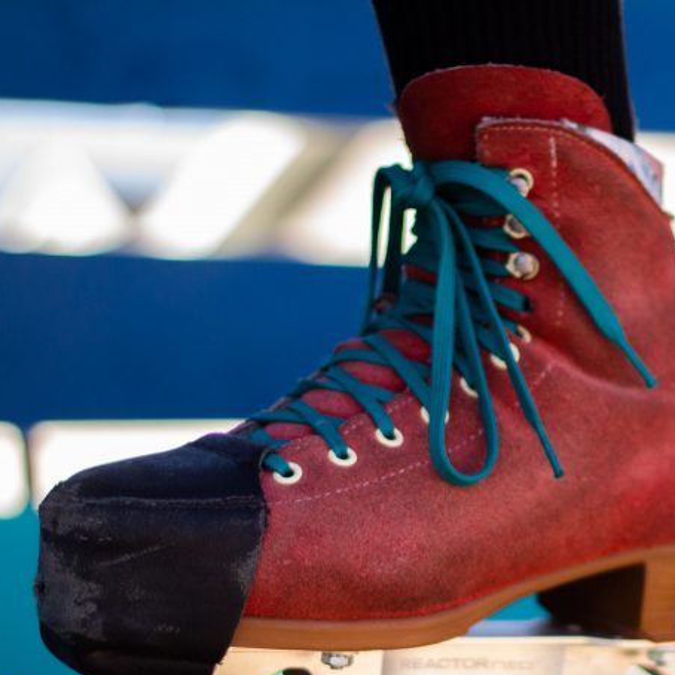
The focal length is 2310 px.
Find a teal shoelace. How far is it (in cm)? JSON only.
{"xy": [443, 311], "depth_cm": 80.6}
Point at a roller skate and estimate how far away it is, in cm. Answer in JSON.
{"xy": [439, 528], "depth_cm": 79.7}
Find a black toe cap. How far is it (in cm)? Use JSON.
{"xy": [152, 571], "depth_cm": 74.6}
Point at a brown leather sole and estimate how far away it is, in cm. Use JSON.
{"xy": [565, 592], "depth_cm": 89.9}
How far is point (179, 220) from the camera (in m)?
1.306
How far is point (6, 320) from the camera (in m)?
1.221
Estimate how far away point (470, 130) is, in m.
0.820
